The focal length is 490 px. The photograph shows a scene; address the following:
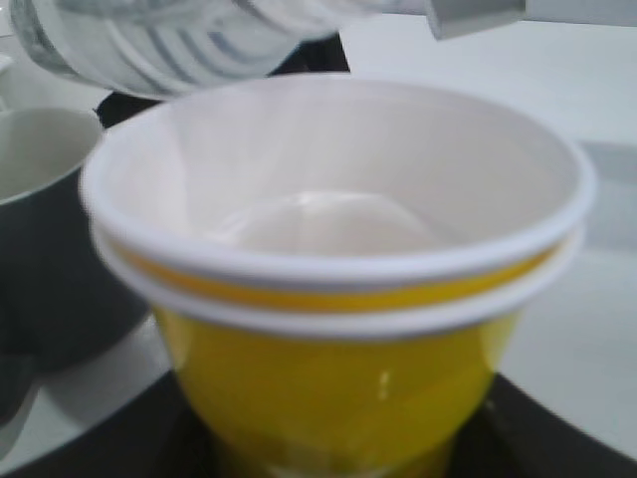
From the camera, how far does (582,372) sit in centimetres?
19.6

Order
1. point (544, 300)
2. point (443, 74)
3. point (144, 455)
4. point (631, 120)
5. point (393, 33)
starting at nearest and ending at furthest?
point (144, 455) → point (544, 300) → point (631, 120) → point (443, 74) → point (393, 33)

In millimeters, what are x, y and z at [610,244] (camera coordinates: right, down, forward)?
(148, 11, 251)

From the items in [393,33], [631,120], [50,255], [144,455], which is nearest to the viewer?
[144,455]

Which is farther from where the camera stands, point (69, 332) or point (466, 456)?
point (69, 332)

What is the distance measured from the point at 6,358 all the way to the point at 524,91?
0.381 meters

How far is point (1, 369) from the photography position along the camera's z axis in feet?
0.583

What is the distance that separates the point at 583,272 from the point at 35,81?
0.338 m

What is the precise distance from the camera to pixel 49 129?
0.218 meters

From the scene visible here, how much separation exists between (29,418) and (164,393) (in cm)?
15.1

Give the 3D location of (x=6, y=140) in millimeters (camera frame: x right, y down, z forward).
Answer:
(-132, -34, 209)

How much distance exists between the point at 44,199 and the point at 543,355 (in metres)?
0.198

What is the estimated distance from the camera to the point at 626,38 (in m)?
0.467

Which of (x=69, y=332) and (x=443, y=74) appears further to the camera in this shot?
(x=443, y=74)

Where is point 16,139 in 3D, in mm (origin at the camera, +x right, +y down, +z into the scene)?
(-129, -35, 211)

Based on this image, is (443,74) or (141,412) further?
(443,74)

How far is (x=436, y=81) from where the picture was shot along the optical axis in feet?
1.364

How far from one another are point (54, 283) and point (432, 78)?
0.342 metres

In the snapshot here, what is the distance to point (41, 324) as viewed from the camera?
187 mm

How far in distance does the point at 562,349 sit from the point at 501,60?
12.39 inches

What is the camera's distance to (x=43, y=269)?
17.5 cm

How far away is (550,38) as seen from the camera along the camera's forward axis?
0.475m

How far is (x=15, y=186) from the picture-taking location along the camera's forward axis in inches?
8.47
